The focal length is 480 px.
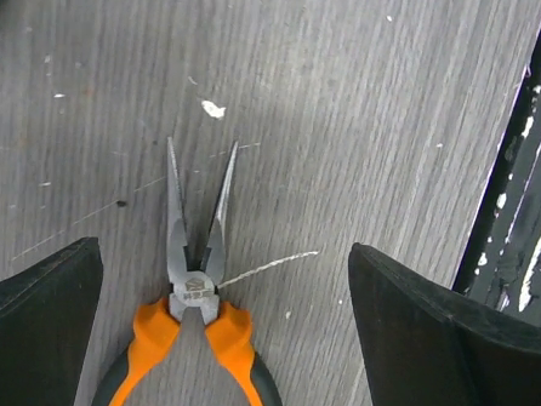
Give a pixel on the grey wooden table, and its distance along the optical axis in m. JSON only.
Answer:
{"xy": [352, 49], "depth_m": 0.179}

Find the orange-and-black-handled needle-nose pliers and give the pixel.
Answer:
(195, 292)

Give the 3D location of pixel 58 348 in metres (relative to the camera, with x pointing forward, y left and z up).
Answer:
(0.108, 0.050, -0.034)

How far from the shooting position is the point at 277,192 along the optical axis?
0.625 feet

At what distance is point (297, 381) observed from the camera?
0.712ft

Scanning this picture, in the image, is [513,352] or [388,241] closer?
[513,352]

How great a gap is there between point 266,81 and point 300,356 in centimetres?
12.0

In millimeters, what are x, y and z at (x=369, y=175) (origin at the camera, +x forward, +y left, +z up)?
(193, -39, 11)

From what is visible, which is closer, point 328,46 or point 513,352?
point 513,352

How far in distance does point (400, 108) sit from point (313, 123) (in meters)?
0.034

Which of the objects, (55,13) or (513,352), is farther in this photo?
(55,13)

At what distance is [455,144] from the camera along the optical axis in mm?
194

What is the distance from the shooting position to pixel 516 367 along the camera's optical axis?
0.066 m

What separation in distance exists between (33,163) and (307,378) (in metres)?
0.149

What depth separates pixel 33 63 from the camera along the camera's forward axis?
0.165 m

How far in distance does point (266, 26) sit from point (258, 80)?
0.020m

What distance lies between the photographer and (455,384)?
0.083m

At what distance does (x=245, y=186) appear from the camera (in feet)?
0.617

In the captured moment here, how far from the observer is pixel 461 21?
18.1 centimetres
